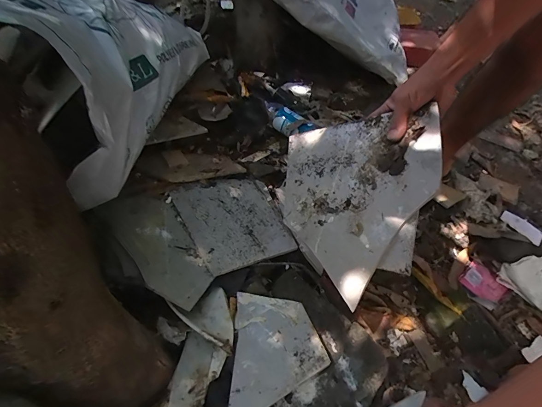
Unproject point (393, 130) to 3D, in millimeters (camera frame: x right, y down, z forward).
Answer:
(193, -115, 515)

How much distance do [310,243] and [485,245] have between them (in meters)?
0.491

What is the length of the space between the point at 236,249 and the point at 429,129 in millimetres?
404

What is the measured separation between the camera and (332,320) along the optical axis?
1.832 feet

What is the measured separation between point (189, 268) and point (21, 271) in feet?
1.186

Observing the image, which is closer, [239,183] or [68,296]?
[68,296]

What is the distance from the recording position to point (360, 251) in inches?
20.23

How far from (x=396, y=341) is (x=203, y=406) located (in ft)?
1.258

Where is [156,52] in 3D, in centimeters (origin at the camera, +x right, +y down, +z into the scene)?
(-26.4, -34.5, 75.0)

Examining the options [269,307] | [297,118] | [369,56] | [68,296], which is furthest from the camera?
[369,56]

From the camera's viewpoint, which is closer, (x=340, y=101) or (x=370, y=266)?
(x=370, y=266)

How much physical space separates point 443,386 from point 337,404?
239 millimetres

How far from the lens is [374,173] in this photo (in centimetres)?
53.2

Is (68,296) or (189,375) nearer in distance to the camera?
(68,296)

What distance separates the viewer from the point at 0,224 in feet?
0.747

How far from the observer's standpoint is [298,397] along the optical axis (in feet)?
1.610

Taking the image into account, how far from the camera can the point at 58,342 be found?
1.040ft

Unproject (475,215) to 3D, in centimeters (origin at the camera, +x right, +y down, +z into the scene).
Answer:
(53.5, 3.2, 85.4)

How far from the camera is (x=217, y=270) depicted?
2.003ft

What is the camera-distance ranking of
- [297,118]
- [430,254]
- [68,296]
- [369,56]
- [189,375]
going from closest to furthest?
1. [68,296]
2. [189,375]
3. [430,254]
4. [297,118]
5. [369,56]

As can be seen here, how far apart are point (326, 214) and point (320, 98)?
25.38 inches

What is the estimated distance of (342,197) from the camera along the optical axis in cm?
55.7

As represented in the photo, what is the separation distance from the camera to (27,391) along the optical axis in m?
0.349
